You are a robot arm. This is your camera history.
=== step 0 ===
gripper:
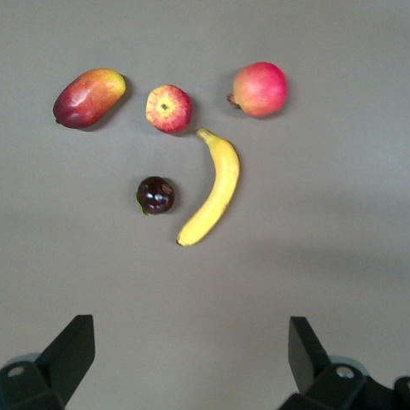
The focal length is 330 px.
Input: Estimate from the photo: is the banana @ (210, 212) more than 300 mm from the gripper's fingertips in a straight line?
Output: yes
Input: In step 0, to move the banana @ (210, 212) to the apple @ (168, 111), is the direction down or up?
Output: up
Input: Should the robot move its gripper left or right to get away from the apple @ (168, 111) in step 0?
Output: right
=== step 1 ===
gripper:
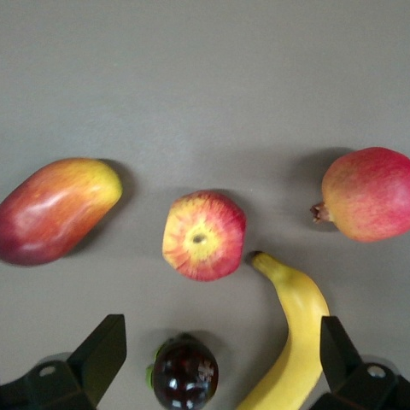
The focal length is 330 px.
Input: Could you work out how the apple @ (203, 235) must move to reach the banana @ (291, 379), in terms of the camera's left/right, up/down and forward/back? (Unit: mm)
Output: right by 71, down by 131, forward by 43
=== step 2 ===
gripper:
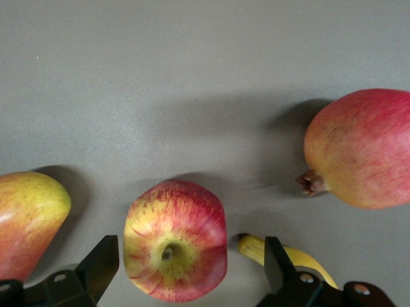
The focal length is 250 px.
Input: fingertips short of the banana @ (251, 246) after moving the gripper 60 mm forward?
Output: no
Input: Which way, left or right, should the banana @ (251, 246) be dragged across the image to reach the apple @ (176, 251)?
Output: left
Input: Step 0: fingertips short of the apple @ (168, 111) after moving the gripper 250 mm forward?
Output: yes
